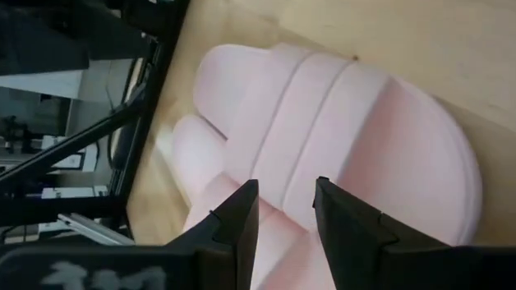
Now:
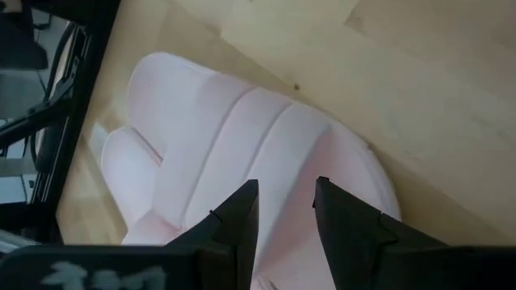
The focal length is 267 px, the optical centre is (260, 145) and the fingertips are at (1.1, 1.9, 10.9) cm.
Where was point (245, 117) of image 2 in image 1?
[304, 83]
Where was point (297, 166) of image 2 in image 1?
[359, 124]
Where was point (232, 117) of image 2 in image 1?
[292, 86]
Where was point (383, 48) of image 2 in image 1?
[446, 4]
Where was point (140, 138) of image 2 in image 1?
[207, 123]
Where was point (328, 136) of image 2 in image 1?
[390, 89]
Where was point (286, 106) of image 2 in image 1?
[345, 66]
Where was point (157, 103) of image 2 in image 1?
[221, 89]
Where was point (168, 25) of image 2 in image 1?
[229, 22]
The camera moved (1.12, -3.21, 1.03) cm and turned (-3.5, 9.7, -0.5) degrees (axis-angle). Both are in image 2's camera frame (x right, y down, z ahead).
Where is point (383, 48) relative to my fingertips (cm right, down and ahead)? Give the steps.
In image 1: (446, 4)
Lens distortion: small
With the camera's turn undone = (446, 4) rotated by (3.5, -9.7, 0.5) degrees = (391, -1)
Parallax in y = -1 - 48 = -49 px
Pixels from centre = -1 - 145 = -146 px
Depth = (focal length * move down - pixels from centre * move ahead) / parallax = (267 * (-3.21) - (-146) * 1.03) / (-49) = (-857.07 - (-150.38)) / (-49) = -706.69 / (-49) = 14.4 cm
Right of the camera = (x - centre x) * depth / focal length = (383 - 260) * 14.4 / 267 = 6.6 cm
Down from the camera = (y - centre y) * depth / focal length = (48 - 145) * 14.4 / 267 = -5.2 cm
From the fingertips = (right, down, depth) - fingertips = (6.6, -5.2, 14.4) - (1.1, 1.9, 10.9) = (5.5, -7.1, 3.5) cm
Between the fingers? no
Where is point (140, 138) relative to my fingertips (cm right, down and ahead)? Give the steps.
In image 1: (207, 123)
Lens distortion: small
With the camera's turn undone = (207, 123) rotated by (3.5, -9.7, 0.5) degrees = (158, 104)
Parallax in y = 104 - 138 = -34 px
Pixels from centre = 104 - 145 = -41 px
Depth = (focal length * move down - pixels from centre * move ahead) / parallax = (267 * (-3.21) - (-41) * 1.03) / (-34) = (-857.07 - (-42.23)) / (-34) = -814.84 / (-34) = 24.0 cm
Right of the camera = (x - centre x) * depth / focal length = (140 - 260) * 24.0 / 267 = -10.8 cm
Down from the camera = (y - centre y) * depth / focal length = (138 - 145) * 24.0 / 267 = -0.6 cm
From the fingertips = (right, down, depth) - fingertips = (-10.8, -0.6, 24.0) - (1.1, 1.9, 10.9) = (-11.9, -2.5, 13.1) cm
Between the fingers? no
